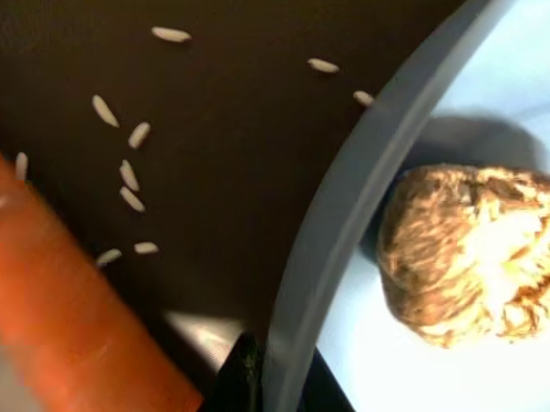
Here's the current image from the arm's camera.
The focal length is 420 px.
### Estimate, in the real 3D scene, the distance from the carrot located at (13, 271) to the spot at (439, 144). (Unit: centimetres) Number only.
9.5

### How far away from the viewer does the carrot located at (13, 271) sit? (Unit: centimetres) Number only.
7.3

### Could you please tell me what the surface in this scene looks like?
A dark brown, smooth surface

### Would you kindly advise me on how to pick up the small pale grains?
Please pinch them gently one at a time, or sweep them together first, as they are tiny and scatter easily.

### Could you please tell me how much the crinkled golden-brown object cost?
I'm sorry, but I can't tell its price from a photo.

